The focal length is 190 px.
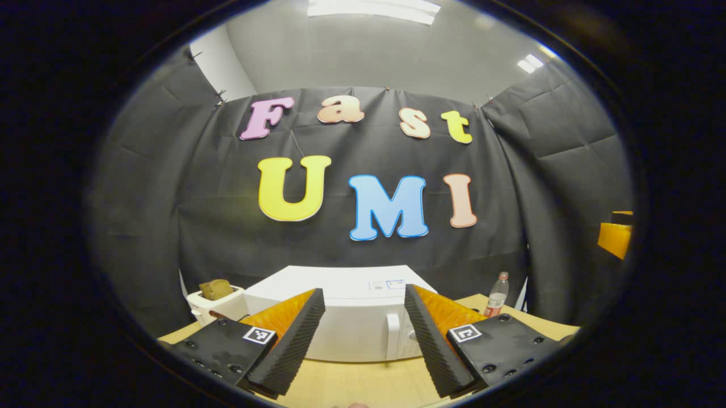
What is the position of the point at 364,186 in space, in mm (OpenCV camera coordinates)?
(2, -111, 819)

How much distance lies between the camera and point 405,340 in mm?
293

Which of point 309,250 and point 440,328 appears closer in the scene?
point 440,328

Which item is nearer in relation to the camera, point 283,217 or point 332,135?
point 283,217

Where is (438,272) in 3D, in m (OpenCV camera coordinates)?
(0.347, 0.346, 0.754)

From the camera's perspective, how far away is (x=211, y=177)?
2.239 feet

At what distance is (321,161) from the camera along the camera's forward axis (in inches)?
32.26

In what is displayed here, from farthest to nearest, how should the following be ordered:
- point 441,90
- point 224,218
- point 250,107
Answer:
point 441,90 > point 250,107 > point 224,218

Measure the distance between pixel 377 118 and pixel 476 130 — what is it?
718mm

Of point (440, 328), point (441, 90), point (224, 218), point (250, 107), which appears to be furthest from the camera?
point (441, 90)

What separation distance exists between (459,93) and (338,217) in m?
2.218

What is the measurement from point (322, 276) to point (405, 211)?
0.495 m

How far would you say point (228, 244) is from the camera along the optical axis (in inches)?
25.65

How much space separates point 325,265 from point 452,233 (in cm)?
62.1

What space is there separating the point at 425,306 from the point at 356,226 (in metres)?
0.688

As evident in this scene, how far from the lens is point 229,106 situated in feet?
2.561

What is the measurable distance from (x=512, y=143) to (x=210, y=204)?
1820mm

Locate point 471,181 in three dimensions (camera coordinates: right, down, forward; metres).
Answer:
(0.605, -0.170, 0.886)

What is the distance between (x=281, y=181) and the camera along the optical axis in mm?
768

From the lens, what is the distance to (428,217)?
82.1 centimetres

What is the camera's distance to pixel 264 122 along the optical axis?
81.4 cm

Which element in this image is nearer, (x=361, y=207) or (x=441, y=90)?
(x=361, y=207)

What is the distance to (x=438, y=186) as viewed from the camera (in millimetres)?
861
